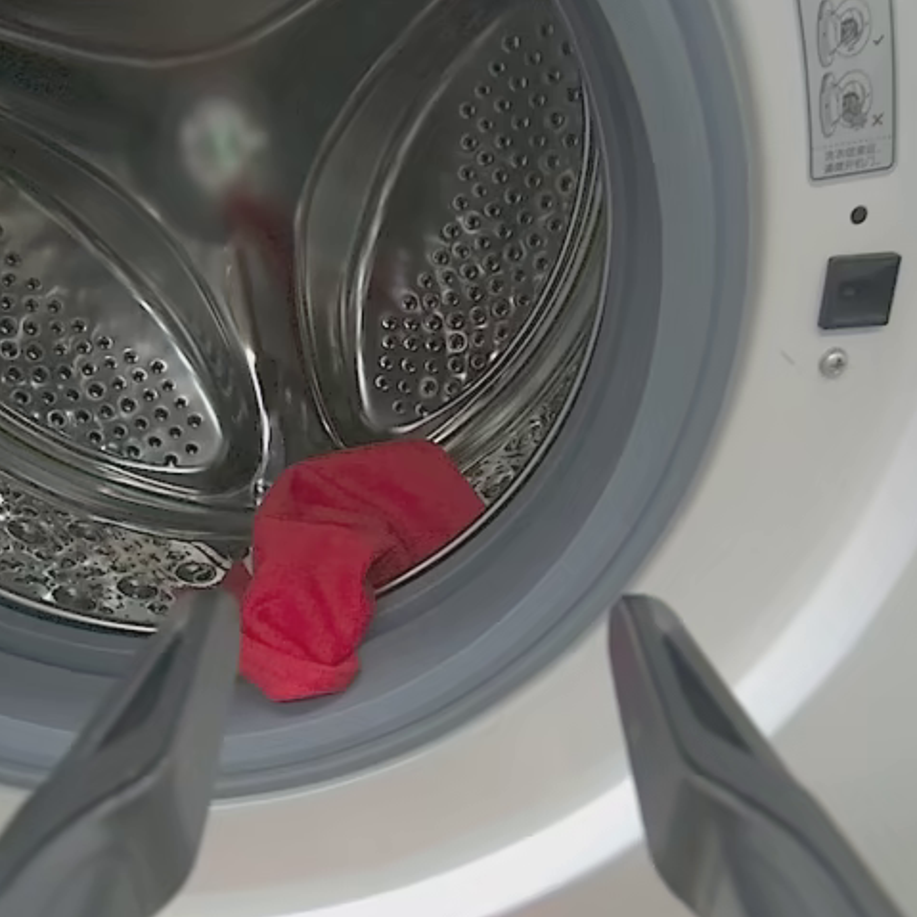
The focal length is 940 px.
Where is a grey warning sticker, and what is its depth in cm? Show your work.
Pixel: (833, 8)
Edges: (798, 12), (893, 0)
Apparent span = sqrt((893 - 798)^2 + (12 - 0)^2) = 96 px
Physical span ≈ 2.1 cm
Distance from the camera = focal length * physical span / apparent span = 940 * 2.1 / 96 = 20.6 cm
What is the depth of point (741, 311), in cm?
23.0
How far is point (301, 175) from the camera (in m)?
0.543
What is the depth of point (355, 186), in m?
0.551
